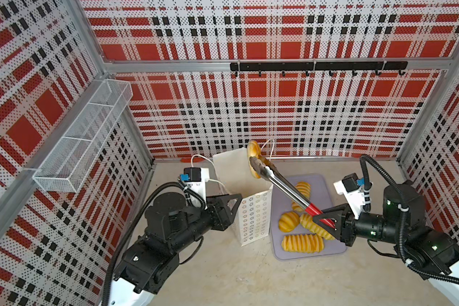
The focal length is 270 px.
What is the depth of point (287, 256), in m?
0.926
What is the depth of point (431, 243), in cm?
47.8
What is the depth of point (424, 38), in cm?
86.4
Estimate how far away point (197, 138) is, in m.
1.201
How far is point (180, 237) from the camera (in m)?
0.522
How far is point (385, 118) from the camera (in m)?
1.118
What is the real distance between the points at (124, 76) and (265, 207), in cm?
69.2
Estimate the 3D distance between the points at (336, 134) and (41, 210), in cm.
107.1
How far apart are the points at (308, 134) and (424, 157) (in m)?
0.491
